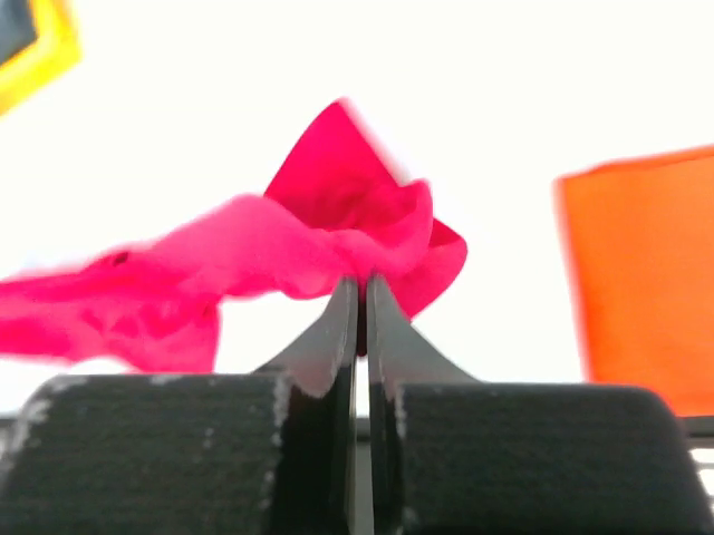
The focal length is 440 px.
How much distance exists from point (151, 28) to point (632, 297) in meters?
0.636

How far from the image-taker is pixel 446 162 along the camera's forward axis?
44.8 centimetres

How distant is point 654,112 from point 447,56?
20.3 centimetres

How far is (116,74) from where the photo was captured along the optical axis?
1.865 feet

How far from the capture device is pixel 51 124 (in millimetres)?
594

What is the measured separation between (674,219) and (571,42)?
0.195 m

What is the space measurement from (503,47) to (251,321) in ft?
1.300

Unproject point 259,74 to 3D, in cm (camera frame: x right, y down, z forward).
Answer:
(-12.1, -23.2, 51.0)

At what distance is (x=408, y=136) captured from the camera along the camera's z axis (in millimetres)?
459

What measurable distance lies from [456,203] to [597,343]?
0.609ft

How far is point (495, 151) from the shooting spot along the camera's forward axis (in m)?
0.435

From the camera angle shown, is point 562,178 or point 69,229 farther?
point 69,229

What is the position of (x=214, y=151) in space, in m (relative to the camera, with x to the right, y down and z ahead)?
(-0.177, -0.144, 0.522)

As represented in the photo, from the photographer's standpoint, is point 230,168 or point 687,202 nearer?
point 687,202

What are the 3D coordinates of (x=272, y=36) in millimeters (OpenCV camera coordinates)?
(-105, -276, 507)

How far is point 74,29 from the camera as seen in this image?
571 mm

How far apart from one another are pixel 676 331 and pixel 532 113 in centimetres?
23.8

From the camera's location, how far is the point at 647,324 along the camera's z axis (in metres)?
0.376

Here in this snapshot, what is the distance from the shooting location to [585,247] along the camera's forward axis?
1.306 feet

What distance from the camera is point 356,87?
0.477m

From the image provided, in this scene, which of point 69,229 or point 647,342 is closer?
point 647,342
